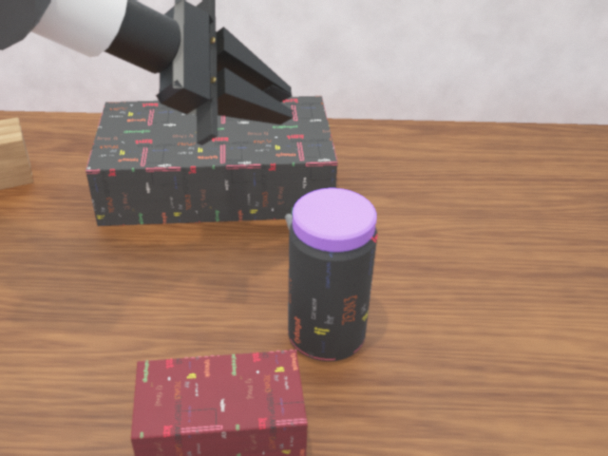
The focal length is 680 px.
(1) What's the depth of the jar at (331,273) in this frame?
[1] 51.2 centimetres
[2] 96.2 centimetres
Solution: [1]
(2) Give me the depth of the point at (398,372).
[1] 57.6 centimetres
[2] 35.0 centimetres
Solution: [1]
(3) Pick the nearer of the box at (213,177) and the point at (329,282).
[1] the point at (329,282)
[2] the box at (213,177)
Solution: [1]
